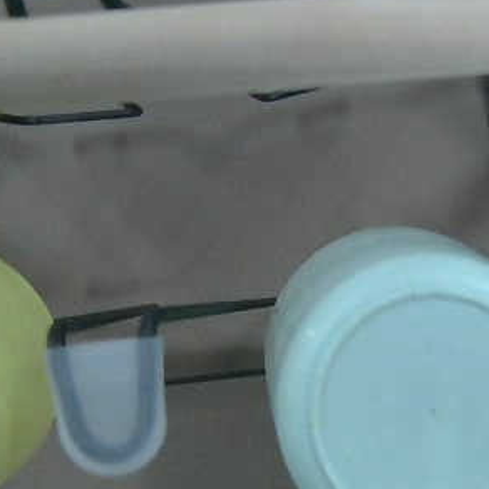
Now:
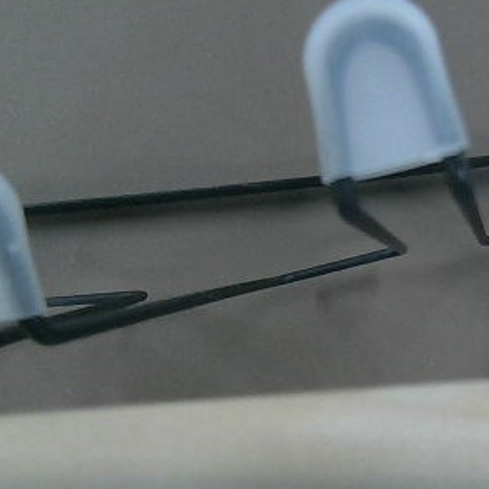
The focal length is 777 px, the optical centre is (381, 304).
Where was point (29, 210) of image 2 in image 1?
hidden
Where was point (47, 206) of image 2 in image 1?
hidden
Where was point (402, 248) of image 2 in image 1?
hidden
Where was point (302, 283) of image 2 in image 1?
[282, 108]
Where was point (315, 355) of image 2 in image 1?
[296, 173]
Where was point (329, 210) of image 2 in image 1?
hidden
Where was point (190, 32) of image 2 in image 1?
out of view
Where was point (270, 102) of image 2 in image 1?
out of view
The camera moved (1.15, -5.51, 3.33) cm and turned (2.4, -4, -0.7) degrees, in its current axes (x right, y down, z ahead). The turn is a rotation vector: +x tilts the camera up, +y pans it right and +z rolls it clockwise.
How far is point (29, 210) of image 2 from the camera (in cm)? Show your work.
Same point in image 1: hidden, so can't triangulate
Estimated depth ~ 27.2 cm
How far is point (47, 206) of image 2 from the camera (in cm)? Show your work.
Same point in image 1: hidden, so can't triangulate
Estimated depth ~ 27.1 cm
